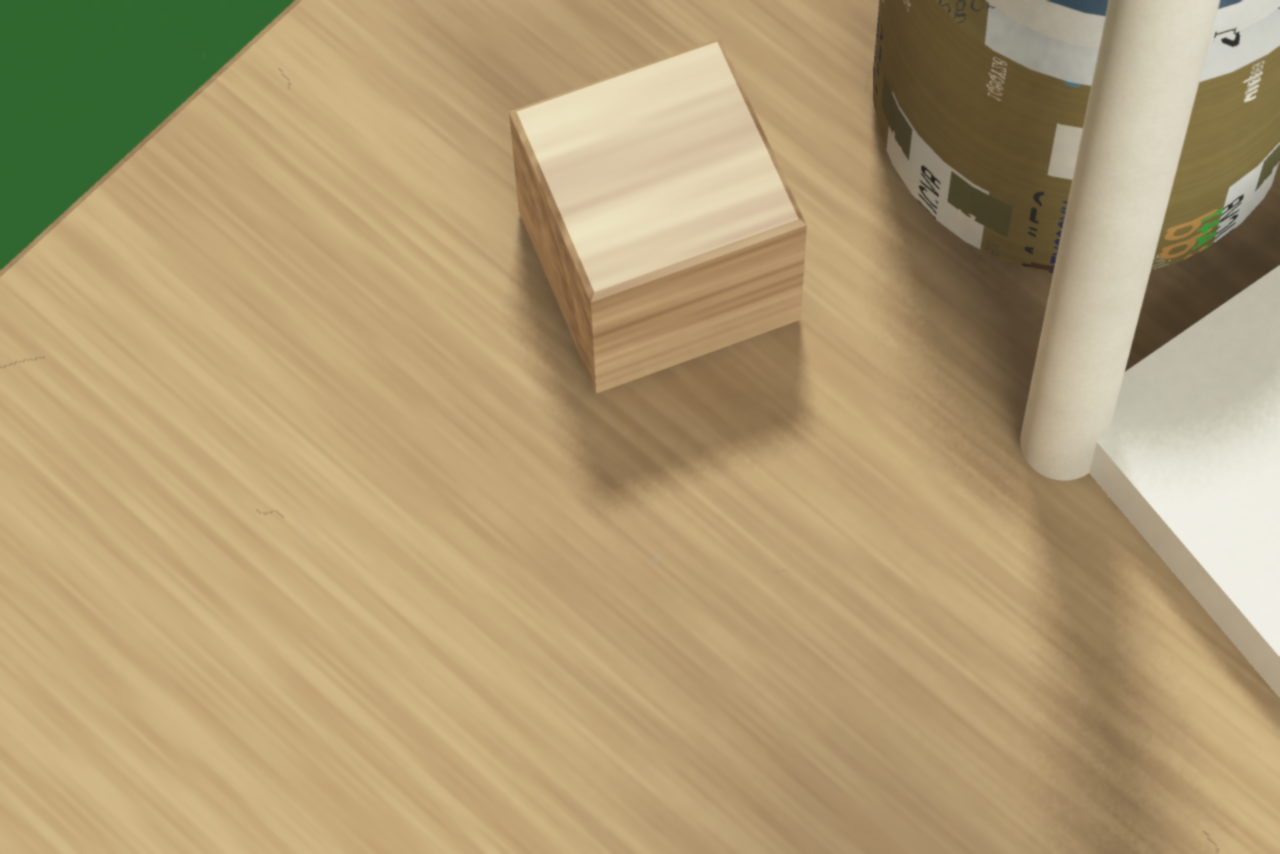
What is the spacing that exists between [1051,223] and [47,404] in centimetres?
19.3

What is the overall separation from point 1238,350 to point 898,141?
7.6 centimetres

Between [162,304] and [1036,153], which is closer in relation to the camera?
[1036,153]

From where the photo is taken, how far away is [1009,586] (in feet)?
2.22

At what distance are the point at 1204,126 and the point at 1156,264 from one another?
53 mm

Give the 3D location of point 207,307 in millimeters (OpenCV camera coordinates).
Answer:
(-83, -23, 702)

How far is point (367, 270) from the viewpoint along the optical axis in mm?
704

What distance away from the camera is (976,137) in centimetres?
66.1

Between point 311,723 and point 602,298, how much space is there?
0.310 ft

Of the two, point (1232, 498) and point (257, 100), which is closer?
point (1232, 498)

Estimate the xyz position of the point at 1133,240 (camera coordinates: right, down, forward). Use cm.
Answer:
(8.0, -3.0, 59.3)

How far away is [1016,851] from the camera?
2.151 ft

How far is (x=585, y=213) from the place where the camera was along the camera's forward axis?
0.66 metres

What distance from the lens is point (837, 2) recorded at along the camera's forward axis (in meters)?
0.73

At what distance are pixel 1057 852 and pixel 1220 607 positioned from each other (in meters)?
0.05

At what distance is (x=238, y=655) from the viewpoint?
673mm

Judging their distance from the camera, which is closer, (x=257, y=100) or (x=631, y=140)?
(x=631, y=140)

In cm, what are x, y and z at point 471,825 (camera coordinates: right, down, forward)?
(-3.0, 7.2, 65.9)

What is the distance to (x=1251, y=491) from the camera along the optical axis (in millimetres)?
666

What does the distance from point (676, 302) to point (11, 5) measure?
1.07m

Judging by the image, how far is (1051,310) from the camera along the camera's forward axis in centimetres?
63.0
